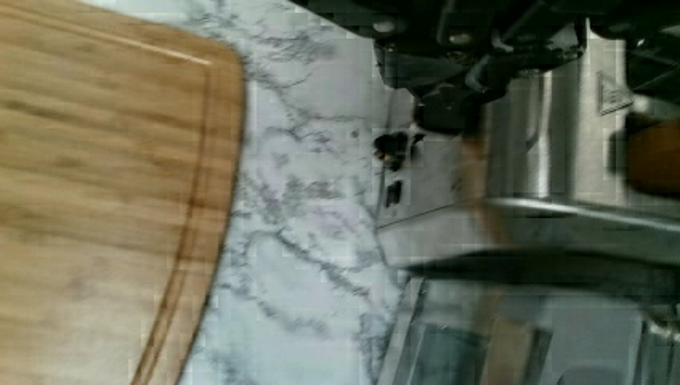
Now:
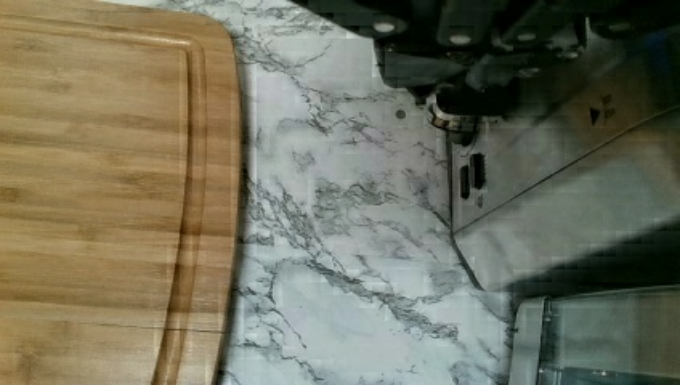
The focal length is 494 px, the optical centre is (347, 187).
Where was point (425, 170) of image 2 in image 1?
[365, 178]
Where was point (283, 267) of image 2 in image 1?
[256, 235]
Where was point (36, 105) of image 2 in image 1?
[89, 96]
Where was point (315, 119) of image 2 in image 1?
[291, 130]
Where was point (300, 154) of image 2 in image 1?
[278, 155]
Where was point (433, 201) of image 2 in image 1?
[367, 201]
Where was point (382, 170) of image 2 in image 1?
[335, 175]
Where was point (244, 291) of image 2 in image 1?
[227, 249]
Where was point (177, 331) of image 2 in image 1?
[181, 272]
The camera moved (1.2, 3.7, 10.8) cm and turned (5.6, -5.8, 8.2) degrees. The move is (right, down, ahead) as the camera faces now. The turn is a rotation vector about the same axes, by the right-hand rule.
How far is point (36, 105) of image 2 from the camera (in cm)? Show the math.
Match in image 1: (89, 96)
Lens distortion: small
Without the rotation = (89, 96) rotated by (-5.6, 5.8, -8.2) degrees = (145, 180)
Shift in x = 145 - 36 = 109 px
Pixels from centre = 145 - 347 = -202 px
Depth = (focal length * move right - pixels from centre * move ahead) / shift = (494 * 1.2 - (-202) * 10.8) / 109 = (592.8 - (-2181.6)) / 109 = 2774.4 / 109 = 25.5 cm
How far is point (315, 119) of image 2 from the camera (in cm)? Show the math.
Match in image 1: (291, 130)
Lens distortion: small
Without the rotation = (291, 130) rotated by (-5.6, 5.8, -8.2) degrees = (337, 184)
Shift in y = 184 - 119 = 65 px
Pixels from centre = 184 - 187 = -3 px
Depth = (focal length * move down - pixels from centre * move ahead) / shift = (494 * 3.7 - (-3) * 10.8) / 65 = (1827.8 - (-32.4)) / 65 = 1860.2 / 65 = 28.6 cm
